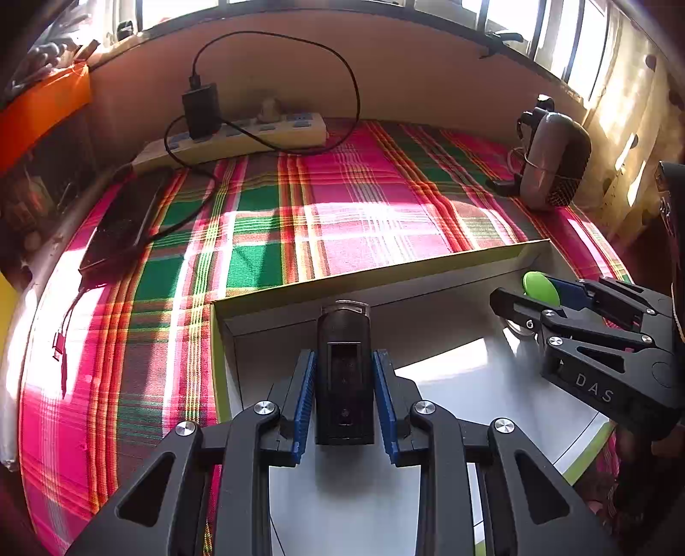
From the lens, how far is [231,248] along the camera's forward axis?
0.179m

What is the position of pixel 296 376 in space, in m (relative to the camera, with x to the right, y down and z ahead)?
(-0.018, 0.033, 0.097)

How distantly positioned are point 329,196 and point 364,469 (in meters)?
0.207

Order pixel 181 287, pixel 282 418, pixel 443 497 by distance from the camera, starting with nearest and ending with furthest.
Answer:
pixel 443 497, pixel 282 418, pixel 181 287

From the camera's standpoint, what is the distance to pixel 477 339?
14.9 centimetres

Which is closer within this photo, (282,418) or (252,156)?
(282,418)

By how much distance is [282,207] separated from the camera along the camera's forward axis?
0.689ft

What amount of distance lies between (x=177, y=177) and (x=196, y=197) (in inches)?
2.71

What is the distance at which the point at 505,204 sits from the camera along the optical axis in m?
0.257

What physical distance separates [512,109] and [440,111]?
0.582 feet

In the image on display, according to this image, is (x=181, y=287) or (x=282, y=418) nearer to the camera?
(x=282, y=418)

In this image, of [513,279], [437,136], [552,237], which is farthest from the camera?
[437,136]

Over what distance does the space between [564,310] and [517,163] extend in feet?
1.294

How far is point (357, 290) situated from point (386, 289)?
0.018 metres

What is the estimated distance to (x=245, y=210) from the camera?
0.672ft

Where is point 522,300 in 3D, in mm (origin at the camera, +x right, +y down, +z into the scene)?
(109, 6, 133)

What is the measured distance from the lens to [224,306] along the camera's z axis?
4.63 inches

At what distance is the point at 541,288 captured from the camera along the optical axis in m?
0.137

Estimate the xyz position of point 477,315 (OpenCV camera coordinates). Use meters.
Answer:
(0.089, 0.017, 0.158)

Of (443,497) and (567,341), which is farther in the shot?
(567,341)

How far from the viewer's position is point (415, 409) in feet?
0.246

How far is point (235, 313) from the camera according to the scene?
0.408 ft
